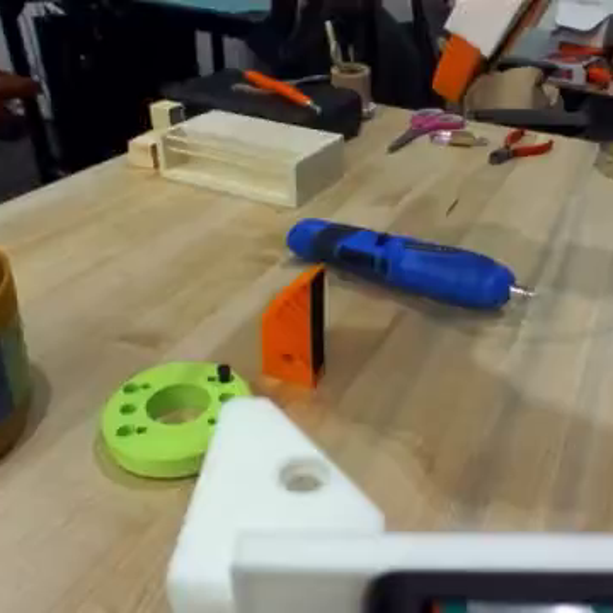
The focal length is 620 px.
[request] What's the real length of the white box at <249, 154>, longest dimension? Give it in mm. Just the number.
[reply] 215
